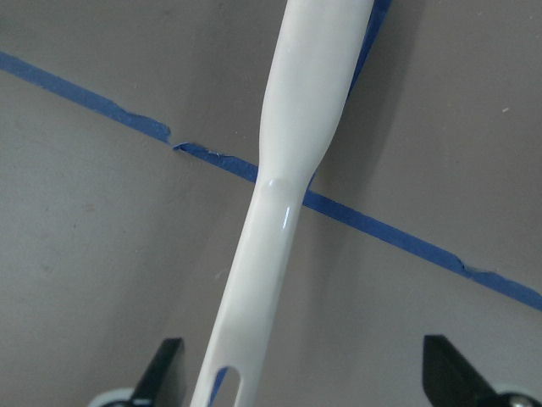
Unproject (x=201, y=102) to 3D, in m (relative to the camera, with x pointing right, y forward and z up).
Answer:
(-0.042, 0.233, 0.061)

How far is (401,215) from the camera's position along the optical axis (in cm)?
23.4

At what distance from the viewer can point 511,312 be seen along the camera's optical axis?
0.24 meters

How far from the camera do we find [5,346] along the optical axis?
0.24 m

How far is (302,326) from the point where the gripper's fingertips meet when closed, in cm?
7.9

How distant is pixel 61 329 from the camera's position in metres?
0.24

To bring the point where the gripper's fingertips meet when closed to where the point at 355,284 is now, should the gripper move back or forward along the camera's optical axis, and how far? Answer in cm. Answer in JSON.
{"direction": "forward", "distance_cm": 7.6}

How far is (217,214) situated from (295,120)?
85mm

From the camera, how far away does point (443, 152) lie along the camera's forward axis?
9.16 inches

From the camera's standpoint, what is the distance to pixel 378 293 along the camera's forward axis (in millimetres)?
236

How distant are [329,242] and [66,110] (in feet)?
0.58

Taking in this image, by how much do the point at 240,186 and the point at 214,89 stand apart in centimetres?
6.0

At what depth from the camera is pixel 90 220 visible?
23.6 centimetres

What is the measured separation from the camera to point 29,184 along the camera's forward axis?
23.6 cm

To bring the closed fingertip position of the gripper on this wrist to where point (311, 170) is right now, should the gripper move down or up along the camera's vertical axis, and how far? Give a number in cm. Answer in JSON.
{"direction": "up", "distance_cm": 7.4}

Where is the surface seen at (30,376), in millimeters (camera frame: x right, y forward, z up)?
(-149, 240, -106)

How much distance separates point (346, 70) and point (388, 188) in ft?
0.27

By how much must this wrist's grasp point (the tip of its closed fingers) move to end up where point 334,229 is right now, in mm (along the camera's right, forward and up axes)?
(25, 74, 43)

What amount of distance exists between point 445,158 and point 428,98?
0.119 feet

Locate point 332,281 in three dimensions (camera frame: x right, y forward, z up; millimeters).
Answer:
(36, 236, -46)

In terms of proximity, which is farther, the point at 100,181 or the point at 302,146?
the point at 100,181

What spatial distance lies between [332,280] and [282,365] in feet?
0.20

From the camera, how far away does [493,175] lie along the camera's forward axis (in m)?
0.23

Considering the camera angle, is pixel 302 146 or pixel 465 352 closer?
pixel 302 146
